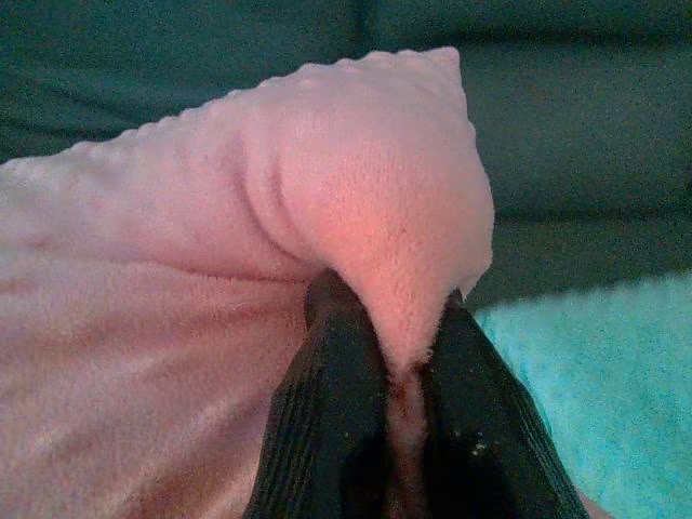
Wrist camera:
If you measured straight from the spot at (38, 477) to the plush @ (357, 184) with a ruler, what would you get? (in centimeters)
Around 7.2 cm.
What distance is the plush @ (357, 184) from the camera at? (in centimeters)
Around 7.9 cm.
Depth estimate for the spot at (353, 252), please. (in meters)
Around 0.077 m.
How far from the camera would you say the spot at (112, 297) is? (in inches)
Around 4.0 in.
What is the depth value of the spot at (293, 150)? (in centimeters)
Around 9.5 cm.
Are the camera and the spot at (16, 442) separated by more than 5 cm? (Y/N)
Y.
